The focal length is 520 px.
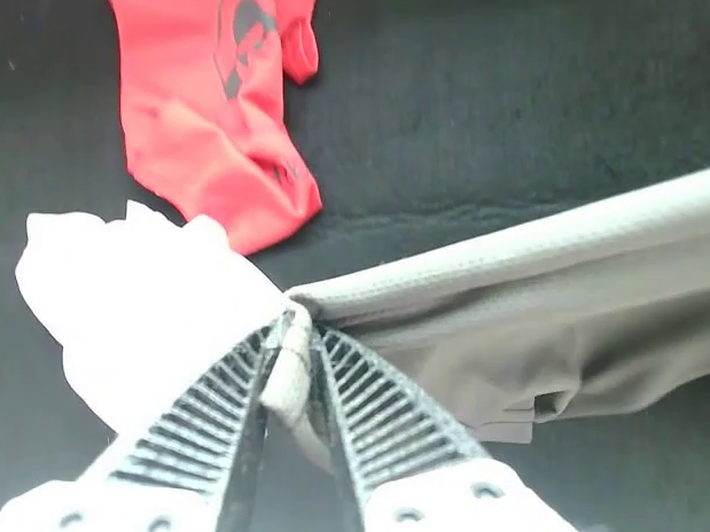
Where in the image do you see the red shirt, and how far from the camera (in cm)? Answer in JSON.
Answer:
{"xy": [211, 108], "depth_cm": 35.5}

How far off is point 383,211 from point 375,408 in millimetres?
268

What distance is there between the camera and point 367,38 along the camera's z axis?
38.7 cm

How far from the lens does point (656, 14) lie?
32.6 cm

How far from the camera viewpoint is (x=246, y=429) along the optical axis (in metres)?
0.098

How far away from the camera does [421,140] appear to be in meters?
0.360

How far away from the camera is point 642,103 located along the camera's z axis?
320mm

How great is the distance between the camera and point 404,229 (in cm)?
35.3

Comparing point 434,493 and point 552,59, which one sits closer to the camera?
point 434,493

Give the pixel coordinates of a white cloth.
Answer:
(135, 302)

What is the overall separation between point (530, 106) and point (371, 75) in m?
0.115

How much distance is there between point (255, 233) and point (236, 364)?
0.241 m

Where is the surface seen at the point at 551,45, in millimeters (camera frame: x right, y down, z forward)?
(128, -144, 343)

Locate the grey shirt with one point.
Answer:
(538, 326)

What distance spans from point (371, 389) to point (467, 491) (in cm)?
3.3

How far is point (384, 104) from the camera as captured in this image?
0.374 metres

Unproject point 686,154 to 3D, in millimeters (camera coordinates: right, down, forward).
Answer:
(192, -65, 308)

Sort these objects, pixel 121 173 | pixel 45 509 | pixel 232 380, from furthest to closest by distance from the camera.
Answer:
pixel 121 173
pixel 232 380
pixel 45 509

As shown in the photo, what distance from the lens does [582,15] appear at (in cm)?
34.0

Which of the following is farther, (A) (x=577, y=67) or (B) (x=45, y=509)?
(A) (x=577, y=67)
